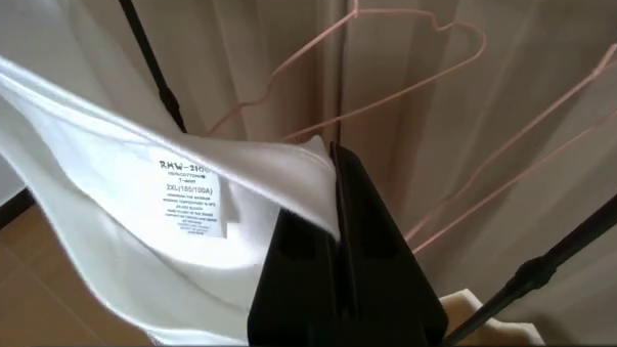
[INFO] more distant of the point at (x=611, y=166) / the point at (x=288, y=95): the point at (x=288, y=95)
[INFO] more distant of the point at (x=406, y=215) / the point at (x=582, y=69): the point at (x=406, y=215)
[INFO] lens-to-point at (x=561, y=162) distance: 617 mm
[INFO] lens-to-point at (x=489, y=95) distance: 585 mm
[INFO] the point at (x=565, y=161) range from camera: 611 mm
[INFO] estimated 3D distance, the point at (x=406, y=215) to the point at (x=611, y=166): 517 mm
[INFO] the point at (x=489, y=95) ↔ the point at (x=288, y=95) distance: 449 mm
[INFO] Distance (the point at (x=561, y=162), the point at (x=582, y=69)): 200 mm
